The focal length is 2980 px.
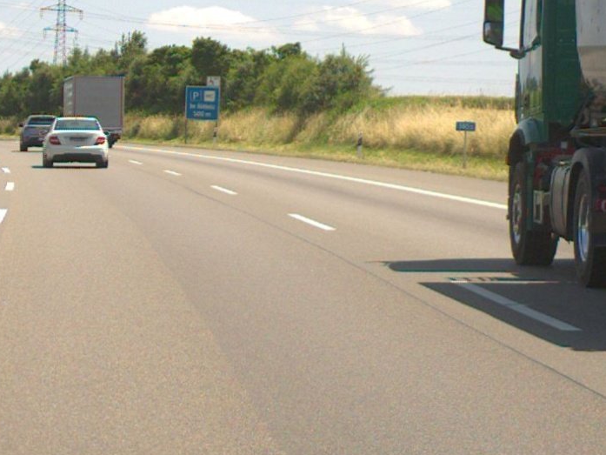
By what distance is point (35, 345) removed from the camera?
740 inches

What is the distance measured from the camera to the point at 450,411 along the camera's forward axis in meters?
15.1

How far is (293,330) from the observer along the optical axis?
20263mm

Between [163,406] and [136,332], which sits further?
[136,332]

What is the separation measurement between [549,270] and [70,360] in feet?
35.9

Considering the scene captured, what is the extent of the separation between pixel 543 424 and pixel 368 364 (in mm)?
3317

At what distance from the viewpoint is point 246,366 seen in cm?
1745

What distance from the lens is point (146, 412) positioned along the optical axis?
48.6 ft

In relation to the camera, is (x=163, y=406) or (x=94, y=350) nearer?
(x=163, y=406)

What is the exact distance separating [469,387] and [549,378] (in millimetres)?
760

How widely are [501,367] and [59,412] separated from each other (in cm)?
379

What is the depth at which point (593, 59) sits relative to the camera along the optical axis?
28517 millimetres

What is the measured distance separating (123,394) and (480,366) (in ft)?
9.11

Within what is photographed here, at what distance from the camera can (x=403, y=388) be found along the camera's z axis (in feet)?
53.2

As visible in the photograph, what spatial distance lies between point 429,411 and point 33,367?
10.0 feet

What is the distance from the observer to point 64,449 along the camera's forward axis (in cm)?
1323

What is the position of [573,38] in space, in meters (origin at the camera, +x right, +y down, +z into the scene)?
(2.61, -1.81, 28.88)

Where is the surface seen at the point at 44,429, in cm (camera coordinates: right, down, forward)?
(-123, 95, 1412)

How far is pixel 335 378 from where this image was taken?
16861mm

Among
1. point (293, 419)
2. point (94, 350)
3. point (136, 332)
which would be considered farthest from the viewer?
point (136, 332)

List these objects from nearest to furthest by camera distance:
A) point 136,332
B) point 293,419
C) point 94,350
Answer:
point 293,419 < point 94,350 < point 136,332

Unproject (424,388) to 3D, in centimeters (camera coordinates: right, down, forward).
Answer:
(66, 86, 1623)

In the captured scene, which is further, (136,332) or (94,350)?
(136,332)
